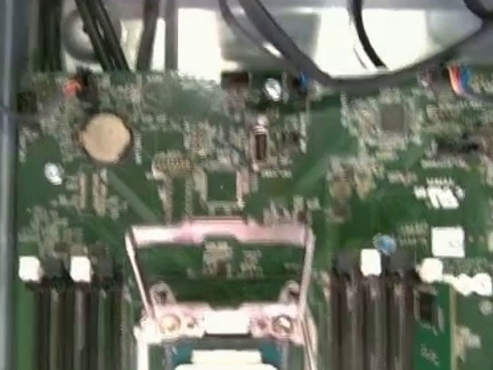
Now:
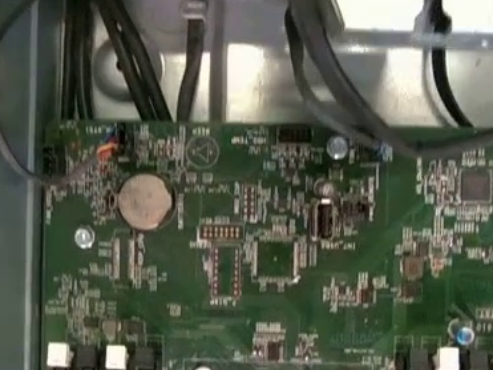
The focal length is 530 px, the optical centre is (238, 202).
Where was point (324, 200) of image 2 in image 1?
[260, 129]
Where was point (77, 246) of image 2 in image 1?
[48, 181]
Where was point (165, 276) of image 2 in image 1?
[125, 204]
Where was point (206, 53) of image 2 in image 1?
[161, 18]
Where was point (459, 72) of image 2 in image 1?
[380, 29]
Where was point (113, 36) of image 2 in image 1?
[79, 3]
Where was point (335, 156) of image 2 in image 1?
[271, 97]
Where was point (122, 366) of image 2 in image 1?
[87, 279]
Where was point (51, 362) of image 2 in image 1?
[23, 276]
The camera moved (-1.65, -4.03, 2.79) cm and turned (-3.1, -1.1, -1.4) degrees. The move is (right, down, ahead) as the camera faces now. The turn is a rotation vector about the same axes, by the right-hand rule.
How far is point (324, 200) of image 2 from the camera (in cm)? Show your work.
Match in image 1: (260, 129)
Lens distortion: small
With the camera's turn undone = (260, 129) rotated by (3.1, 1.1, 1.4) degrees = (273, 100)
Shift in y = 100 − 200 = -100 px
Pixels from centre = 100 − 202 = -102 px
Depth = (focal length × move down − pixels from centre × move ahead) / shift = (530 × (-4.03) − (-102) × 2.79) / (-100) = (-2135.9 − (-284.58)) / (-100) = -1851.32 / (-100) = 18.5 cm
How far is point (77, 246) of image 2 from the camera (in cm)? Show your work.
Match in image 1: (48, 181)
Lens distortion: small
With the camera's turn undone = (48, 181) rotated by (3.1, 1.1, 1.4) degrees = (60, 148)
Shift in y = 148 − 246 = -98 px
Pixels from centre = 148 − 202 = -54 px
Depth = (focal length × move down − pixels from centre × move ahead) / shift = (530 × (-4.03) − (-54) × 2.79) / (-98) = (-2135.9 − (-150.66)) / (-98) = -1985.24 / (-98) = 20.3 cm
